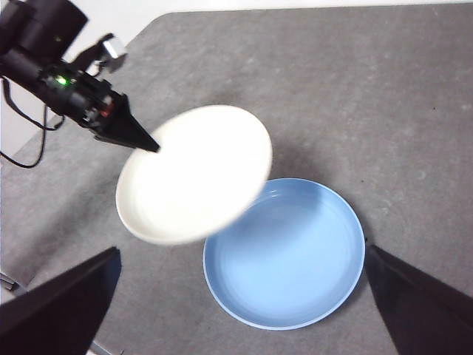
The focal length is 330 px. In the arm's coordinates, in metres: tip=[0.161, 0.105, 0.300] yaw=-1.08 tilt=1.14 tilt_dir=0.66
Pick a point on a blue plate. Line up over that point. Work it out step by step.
Blue plate: pixel (284, 255)
Where the gripper would land: below the picture
Offset right in the picture ≈ -0.037 m
Offset up in the picture ≈ 0.149 m
Picture right, in the arm's axes = (cos(yaw), sin(yaw)) = (cos(-1.08), sin(-1.08)) = (0.471, -0.882)
Picture up, in the arm's axes = (-sin(yaw), cos(yaw)) = (0.882, 0.471)
Move = offset right × picture right + offset up × picture up = -0.037 × (0.471, -0.882) + 0.149 × (0.882, 0.471) = (0.114, 0.103) m
Goal = tip + move = (0.161, 0.105) + (0.114, 0.103) = (0.275, 0.208) m
Distance to move = √(0.114² + 0.103²) = 0.154 m
Lined up to begin with (within 0.02 m)? 0.154 ≥ 0.02, so no
